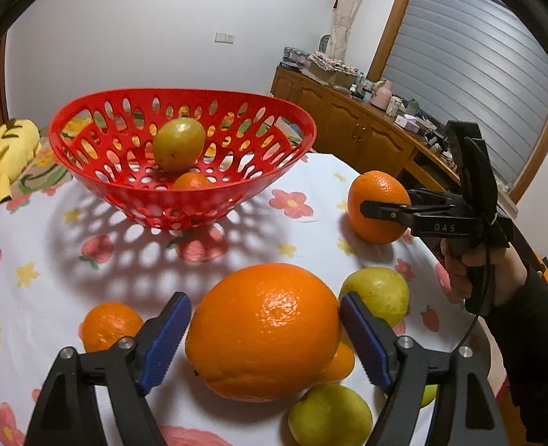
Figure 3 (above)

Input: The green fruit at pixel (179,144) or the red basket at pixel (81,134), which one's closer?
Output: the red basket
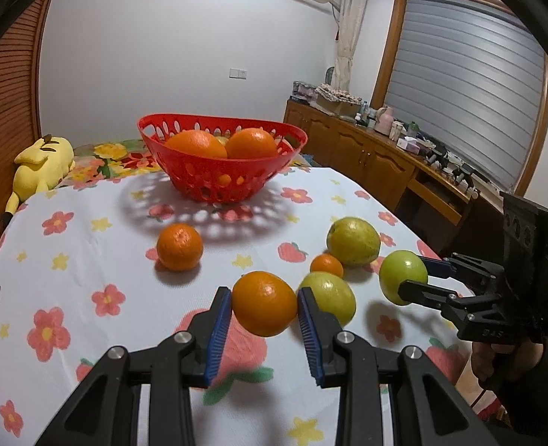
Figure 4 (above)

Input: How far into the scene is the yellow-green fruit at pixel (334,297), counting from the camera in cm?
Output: approx. 16.8 cm
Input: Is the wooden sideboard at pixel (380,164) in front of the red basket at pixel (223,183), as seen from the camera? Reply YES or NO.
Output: NO
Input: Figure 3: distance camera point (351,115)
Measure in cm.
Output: approx. 140.2 cm
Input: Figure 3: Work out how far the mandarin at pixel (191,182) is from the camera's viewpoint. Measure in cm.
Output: approx. 19.1 cm
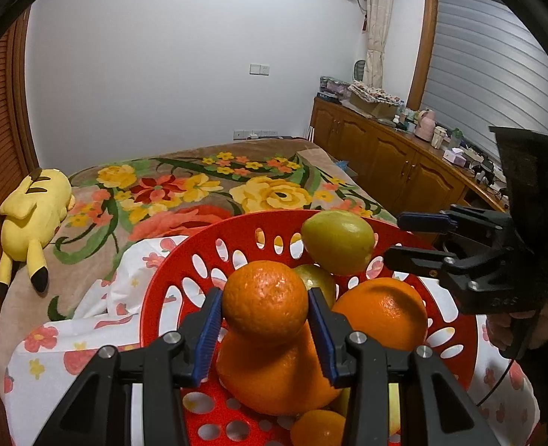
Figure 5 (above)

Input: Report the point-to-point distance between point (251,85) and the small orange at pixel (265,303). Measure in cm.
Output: approx. 197.0 cm
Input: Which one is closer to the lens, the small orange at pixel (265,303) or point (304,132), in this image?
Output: the small orange at pixel (265,303)
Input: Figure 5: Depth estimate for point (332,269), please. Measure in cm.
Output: approx. 19.0 cm
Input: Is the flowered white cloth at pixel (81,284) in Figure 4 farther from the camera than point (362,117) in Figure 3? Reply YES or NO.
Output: NO
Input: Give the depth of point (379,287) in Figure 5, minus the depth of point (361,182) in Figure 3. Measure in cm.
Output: -8.7 cm
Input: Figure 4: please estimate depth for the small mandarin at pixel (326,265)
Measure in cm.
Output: approx. 22.4 cm
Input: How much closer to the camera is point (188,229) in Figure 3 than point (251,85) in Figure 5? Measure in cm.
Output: 145.8 cm
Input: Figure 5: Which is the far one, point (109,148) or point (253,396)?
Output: point (109,148)
